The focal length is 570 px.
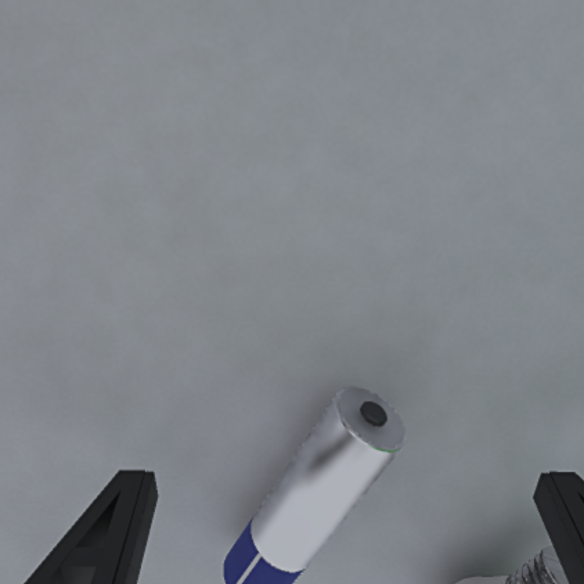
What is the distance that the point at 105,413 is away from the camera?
0.107 m

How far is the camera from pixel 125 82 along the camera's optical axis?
0.076m

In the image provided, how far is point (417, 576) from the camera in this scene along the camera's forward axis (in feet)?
0.444

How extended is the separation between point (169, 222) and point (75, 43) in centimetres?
2.7

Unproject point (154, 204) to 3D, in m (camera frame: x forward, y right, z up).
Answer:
(0.085, -0.021, 0.013)

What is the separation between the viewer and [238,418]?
0.108 metres

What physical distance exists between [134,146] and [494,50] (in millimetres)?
51

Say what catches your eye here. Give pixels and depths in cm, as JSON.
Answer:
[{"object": "battery", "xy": [313, 496], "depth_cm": 10.0}]

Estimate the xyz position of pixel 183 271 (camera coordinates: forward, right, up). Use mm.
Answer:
(91, -17, 3)

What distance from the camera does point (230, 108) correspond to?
0.078m

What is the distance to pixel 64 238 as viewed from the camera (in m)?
0.088

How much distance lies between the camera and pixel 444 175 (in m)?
0.083

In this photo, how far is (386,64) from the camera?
75 mm

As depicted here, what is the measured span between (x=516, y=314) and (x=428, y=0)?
5.3 centimetres
